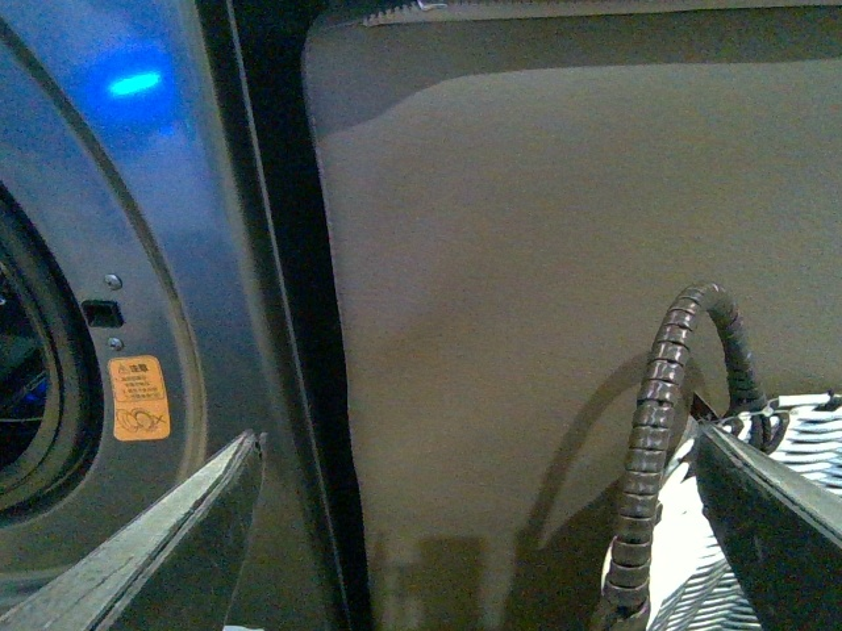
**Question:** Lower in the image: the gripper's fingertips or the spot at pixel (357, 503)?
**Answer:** the spot at pixel (357, 503)

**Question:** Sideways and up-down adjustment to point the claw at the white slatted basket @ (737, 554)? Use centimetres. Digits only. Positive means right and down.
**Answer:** 4.6, 0.9

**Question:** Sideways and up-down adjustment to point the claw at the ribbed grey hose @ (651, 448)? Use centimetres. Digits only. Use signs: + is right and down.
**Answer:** 6.0, 4.0

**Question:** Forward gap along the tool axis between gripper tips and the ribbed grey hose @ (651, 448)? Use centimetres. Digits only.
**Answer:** 3.9

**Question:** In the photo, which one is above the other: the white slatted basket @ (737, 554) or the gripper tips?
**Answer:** the gripper tips

